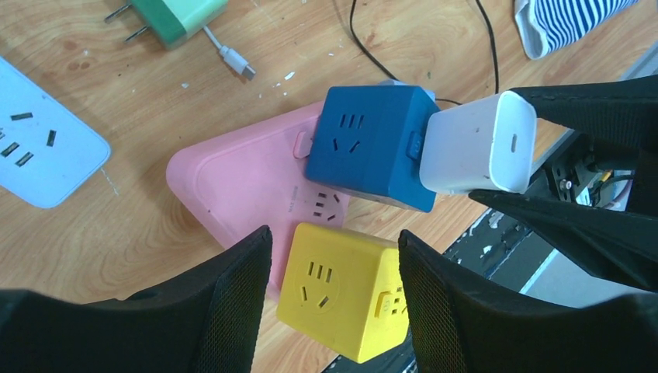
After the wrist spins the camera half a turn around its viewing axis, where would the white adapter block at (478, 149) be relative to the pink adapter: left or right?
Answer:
left
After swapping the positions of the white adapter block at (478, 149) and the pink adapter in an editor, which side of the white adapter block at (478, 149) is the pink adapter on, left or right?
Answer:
right
